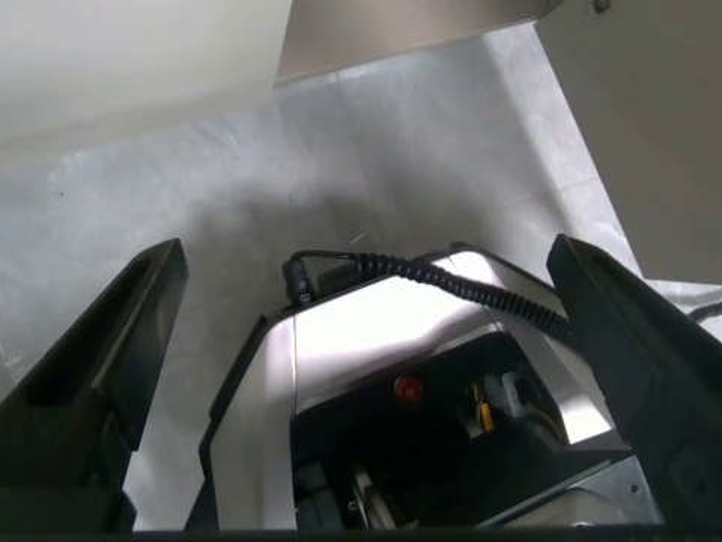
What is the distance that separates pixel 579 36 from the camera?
1.955 feet

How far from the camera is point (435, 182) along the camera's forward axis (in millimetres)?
746

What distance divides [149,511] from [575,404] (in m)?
0.608

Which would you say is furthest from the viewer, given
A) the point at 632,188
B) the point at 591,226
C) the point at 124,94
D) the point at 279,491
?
the point at 591,226

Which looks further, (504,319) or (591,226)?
(591,226)

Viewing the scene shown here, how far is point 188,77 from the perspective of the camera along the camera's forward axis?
15.94 inches

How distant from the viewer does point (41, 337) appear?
0.628 m

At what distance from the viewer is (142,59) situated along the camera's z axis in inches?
13.25

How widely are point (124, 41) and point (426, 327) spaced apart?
0.373m

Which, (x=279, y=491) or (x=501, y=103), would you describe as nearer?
(x=279, y=491)

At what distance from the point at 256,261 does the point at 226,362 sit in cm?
15.3

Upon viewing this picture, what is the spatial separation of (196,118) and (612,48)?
47.4 centimetres

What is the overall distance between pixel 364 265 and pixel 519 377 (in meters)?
0.216

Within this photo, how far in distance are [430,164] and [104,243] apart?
0.474 metres

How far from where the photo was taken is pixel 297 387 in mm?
489

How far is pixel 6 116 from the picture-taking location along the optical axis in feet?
1.146

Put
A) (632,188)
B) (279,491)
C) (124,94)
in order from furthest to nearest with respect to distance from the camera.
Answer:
1. (632,188)
2. (279,491)
3. (124,94)

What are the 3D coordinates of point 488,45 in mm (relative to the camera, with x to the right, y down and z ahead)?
(184, -328, 726)

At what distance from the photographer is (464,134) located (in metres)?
0.744

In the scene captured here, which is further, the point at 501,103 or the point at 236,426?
the point at 501,103

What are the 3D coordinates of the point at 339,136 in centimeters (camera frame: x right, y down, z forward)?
(-3.2, -19.2, 69.9)

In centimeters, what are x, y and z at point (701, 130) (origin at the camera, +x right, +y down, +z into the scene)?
(34.6, -14.3, 51.6)

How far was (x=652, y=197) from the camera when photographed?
0.618 m
